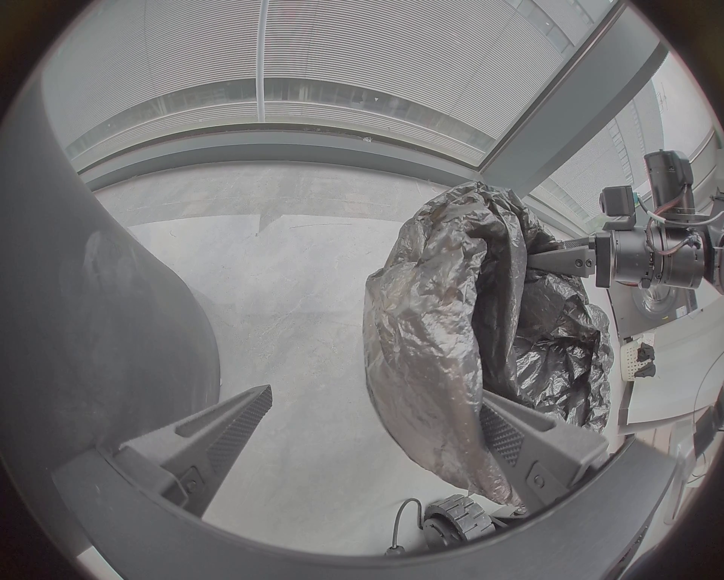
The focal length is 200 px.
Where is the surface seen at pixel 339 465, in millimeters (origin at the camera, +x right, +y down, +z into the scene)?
(-34, 258, 229)

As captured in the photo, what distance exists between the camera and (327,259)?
333mm

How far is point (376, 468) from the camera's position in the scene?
23.9 centimetres

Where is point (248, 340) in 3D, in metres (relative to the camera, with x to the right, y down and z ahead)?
(-0.166, 0.070, 0.256)

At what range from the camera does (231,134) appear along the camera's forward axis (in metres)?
0.323

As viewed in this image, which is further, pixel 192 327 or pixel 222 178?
pixel 222 178

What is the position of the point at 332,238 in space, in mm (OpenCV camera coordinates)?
(-56, -98, 350)

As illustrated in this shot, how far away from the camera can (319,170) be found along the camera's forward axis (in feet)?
1.313

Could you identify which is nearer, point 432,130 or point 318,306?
point 318,306

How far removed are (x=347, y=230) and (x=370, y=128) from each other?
314 millimetres

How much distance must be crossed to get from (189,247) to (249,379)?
0.825 ft

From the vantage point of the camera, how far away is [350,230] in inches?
14.44

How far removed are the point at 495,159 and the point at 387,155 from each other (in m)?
0.370

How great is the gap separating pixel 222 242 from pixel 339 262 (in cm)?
21.1

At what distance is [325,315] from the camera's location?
0.986ft

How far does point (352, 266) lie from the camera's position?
0.342 meters

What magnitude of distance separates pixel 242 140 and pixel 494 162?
2.312 feet

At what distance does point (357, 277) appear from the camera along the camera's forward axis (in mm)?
338

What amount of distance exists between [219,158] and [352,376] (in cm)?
53.7

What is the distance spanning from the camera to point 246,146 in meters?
0.327

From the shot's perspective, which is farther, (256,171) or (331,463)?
(256,171)

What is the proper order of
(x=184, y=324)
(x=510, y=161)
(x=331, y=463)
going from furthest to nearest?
(x=510, y=161), (x=331, y=463), (x=184, y=324)

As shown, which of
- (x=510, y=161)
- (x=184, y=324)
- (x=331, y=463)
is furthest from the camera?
(x=510, y=161)
